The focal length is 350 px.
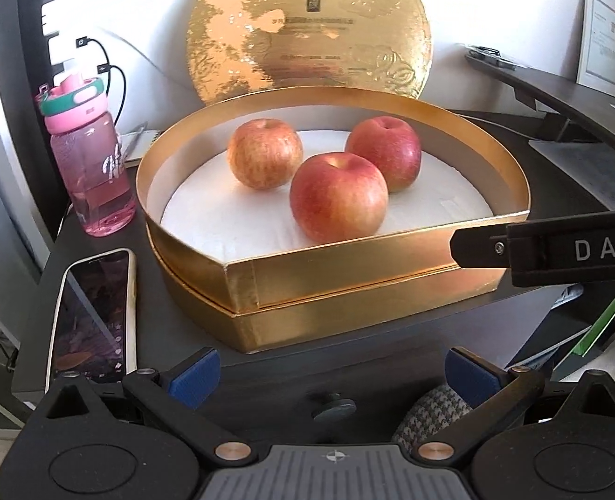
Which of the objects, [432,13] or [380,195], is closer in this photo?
[380,195]

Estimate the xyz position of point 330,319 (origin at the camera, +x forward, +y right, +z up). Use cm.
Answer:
(23.2, 1.6, -4.7)

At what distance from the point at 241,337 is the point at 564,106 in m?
0.506

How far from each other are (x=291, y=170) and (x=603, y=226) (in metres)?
0.296

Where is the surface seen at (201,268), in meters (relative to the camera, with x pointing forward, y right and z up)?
(0.199, -0.063, -0.011)

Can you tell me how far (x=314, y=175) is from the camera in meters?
0.261

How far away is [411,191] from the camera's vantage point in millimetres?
362

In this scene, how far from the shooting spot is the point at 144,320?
0.836ft

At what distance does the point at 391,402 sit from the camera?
0.338 m

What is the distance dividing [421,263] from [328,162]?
0.359 feet

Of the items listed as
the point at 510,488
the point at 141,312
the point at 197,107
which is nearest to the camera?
the point at 510,488

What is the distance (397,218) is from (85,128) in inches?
12.48

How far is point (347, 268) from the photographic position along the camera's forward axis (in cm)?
20.7

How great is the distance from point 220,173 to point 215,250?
0.132m

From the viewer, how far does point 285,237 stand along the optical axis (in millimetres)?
305

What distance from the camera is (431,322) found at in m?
0.254

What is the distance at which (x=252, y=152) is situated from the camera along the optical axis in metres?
0.319

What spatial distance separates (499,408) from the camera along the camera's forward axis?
6.8 cm

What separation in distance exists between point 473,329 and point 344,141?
29.1cm

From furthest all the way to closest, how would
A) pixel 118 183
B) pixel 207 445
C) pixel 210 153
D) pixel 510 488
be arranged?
1. pixel 210 153
2. pixel 118 183
3. pixel 207 445
4. pixel 510 488

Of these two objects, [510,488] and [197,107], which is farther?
[197,107]

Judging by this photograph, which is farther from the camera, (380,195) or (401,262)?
(380,195)

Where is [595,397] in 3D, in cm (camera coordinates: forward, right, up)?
(6.5, 8.0, -4.1)
